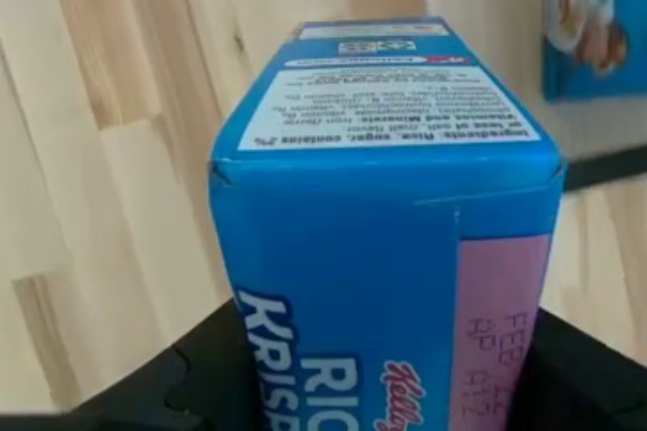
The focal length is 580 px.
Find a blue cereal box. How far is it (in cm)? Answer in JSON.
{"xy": [387, 166], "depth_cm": 6.2}
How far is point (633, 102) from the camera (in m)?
0.37
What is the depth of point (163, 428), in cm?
5.2
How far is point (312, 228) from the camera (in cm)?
6.5
